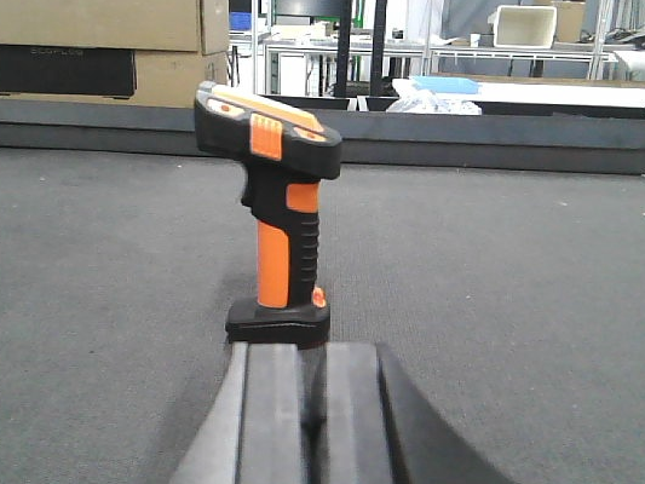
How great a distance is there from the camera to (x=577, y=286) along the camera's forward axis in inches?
21.86

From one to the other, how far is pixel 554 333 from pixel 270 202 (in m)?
0.246

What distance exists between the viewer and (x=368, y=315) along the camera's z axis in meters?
0.494

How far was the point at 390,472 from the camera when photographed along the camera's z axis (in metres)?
0.083

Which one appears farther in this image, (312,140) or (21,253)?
(21,253)

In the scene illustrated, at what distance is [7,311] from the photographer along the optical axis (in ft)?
1.564

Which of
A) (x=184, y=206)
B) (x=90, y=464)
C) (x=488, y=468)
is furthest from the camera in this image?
(x=184, y=206)

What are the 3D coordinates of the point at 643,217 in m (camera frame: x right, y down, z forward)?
(0.393, -0.031, 0.746)

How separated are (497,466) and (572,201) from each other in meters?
0.551

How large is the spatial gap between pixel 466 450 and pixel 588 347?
0.413 metres

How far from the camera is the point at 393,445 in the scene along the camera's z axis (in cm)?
8.6

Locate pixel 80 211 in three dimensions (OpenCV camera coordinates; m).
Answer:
(-0.286, -0.037, 0.706)

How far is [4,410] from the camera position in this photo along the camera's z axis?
36.4 centimetres

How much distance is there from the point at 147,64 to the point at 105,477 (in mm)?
781

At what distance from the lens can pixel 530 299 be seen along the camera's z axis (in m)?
0.529

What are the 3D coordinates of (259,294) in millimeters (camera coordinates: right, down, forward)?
(-46, 39, 441)

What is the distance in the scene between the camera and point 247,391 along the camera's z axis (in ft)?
0.322

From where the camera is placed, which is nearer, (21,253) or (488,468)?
(488,468)

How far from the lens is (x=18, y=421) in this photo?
0.355m

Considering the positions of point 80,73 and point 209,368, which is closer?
point 209,368

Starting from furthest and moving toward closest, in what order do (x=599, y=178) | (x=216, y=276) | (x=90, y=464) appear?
(x=599, y=178) > (x=216, y=276) > (x=90, y=464)

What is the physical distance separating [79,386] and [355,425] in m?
0.344

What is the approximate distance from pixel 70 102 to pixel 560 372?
2.751 feet
